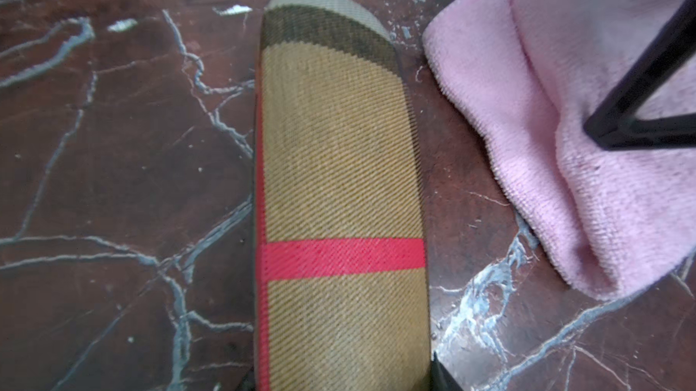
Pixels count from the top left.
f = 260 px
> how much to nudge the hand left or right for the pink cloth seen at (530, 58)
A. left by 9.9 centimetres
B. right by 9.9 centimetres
B
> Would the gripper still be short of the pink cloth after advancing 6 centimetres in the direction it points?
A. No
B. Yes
B
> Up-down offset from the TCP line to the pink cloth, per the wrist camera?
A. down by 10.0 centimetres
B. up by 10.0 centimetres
B
